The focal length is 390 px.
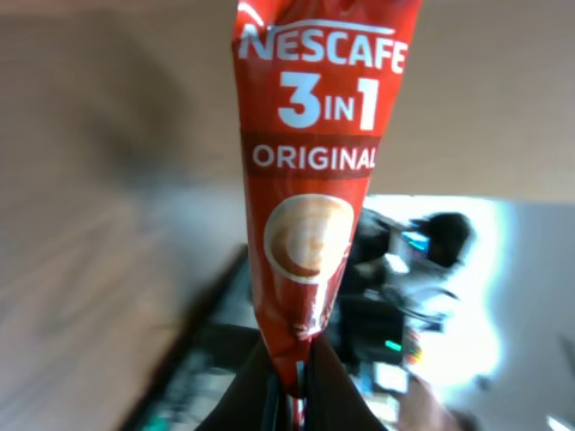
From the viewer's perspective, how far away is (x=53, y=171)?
0.335 m

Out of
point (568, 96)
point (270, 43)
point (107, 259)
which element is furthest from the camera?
point (568, 96)

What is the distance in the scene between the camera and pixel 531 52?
26.08 inches

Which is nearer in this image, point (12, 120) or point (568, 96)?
point (12, 120)

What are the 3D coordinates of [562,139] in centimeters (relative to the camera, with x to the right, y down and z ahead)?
(50.9, -14.1, 71.5)

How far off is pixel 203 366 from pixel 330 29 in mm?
542

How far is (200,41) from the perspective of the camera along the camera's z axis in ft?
1.824

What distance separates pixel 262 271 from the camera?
0.073 m

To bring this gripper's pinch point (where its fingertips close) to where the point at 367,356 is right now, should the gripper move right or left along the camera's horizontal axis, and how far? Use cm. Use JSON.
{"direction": "right", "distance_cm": 8.4}

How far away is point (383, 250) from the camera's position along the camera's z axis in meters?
0.365

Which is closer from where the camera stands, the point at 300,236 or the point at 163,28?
the point at 300,236

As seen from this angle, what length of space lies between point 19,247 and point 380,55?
339 millimetres

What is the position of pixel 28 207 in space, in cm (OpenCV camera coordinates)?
(-21.1, -0.6, 31.3)

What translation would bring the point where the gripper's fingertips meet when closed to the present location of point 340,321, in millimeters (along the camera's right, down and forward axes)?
(57, 78, 317)

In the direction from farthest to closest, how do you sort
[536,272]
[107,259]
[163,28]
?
[536,272] > [163,28] > [107,259]

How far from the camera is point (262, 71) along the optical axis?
0.063 m

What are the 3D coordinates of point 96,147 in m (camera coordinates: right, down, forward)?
(-0.188, -0.067, 0.381)

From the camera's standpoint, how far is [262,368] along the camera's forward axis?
73 millimetres

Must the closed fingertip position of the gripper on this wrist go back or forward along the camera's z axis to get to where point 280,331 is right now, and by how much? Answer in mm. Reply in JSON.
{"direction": "back", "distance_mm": 22}

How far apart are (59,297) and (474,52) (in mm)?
716

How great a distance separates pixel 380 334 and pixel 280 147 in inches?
14.68

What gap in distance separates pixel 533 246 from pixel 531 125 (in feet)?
8.574

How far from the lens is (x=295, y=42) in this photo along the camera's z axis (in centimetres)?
6.1

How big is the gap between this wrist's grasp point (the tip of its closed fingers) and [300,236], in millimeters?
41

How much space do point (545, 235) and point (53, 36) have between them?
3318 mm

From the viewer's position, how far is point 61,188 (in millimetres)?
343

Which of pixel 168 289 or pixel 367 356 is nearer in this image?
pixel 367 356
